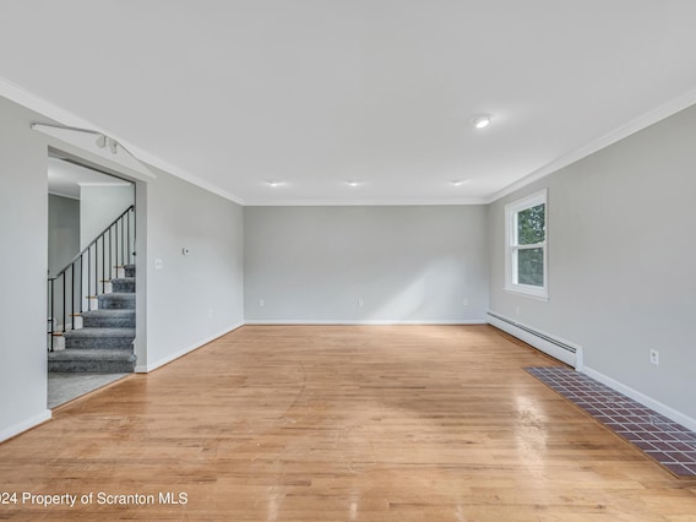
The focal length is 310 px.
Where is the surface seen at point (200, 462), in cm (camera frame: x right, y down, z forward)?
(-89, 123, 192)

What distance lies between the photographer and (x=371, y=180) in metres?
4.48

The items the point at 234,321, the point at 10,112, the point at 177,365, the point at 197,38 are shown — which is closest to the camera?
the point at 197,38

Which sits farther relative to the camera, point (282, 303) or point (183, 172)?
point (282, 303)

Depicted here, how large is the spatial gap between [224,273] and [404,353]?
3294 mm

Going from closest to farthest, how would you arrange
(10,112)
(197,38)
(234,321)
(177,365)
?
1. (197,38)
2. (10,112)
3. (177,365)
4. (234,321)

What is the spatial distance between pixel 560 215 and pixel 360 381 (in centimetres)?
304

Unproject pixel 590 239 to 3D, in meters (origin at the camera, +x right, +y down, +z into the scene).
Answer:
(2.53, -0.22, 3.03)

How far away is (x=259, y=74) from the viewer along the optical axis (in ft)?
6.36

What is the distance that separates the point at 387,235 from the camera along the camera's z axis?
5.90 meters

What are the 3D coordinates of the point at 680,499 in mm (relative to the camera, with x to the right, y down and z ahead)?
(1709, 1221, 1465)

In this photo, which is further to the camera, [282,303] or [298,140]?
[282,303]

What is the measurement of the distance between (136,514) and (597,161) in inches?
173

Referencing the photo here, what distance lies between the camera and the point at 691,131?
2.03 metres

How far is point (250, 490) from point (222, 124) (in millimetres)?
2652

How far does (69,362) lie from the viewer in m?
3.60

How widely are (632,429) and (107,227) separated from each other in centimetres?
680

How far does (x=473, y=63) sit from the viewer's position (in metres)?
1.76

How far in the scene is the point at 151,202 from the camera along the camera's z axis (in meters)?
3.56

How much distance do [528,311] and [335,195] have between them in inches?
145

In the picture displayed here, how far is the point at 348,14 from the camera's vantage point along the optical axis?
1.44 m

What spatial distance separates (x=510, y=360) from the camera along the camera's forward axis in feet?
11.9

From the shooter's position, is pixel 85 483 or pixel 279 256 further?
pixel 279 256
